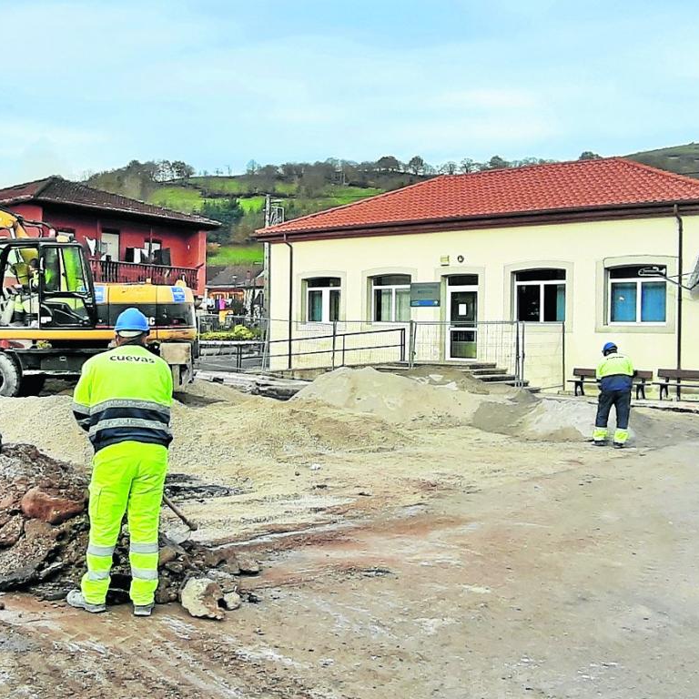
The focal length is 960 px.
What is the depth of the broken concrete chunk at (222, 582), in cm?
648.0
